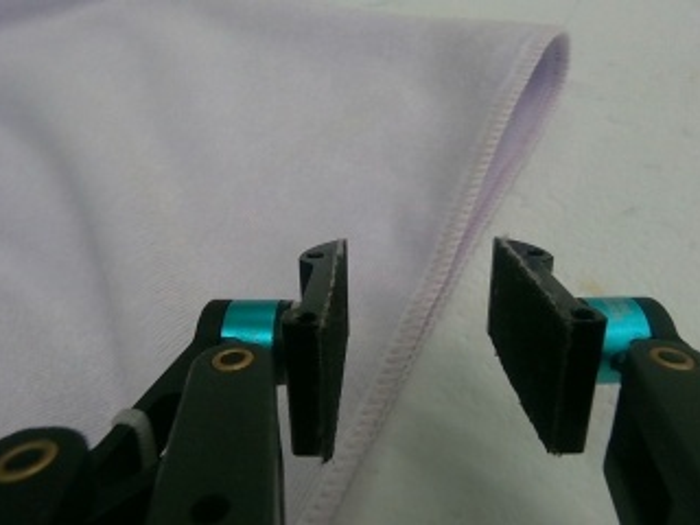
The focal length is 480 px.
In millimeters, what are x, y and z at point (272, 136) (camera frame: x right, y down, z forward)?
(-31, -50, 192)

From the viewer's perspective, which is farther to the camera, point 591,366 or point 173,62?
point 173,62

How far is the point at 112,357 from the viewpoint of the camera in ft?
0.488

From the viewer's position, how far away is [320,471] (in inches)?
4.65

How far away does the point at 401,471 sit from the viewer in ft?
0.379

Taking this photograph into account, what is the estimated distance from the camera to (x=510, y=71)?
0.582 ft

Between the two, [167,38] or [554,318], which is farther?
[167,38]

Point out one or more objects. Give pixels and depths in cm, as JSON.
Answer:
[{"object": "hem", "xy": [467, 206], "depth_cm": 15.1}]

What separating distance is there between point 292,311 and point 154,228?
4.63 inches

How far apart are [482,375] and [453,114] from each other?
0.103m

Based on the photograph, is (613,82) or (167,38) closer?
(613,82)

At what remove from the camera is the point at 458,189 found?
15.7 cm

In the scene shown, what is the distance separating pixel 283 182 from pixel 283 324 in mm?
111

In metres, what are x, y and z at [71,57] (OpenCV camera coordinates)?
(-0.146, -0.107, 0.254)

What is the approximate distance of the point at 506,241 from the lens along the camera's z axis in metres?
0.098

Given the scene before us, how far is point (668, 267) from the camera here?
13.2cm

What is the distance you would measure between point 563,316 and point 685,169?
116mm

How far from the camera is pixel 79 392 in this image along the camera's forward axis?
5.65 inches
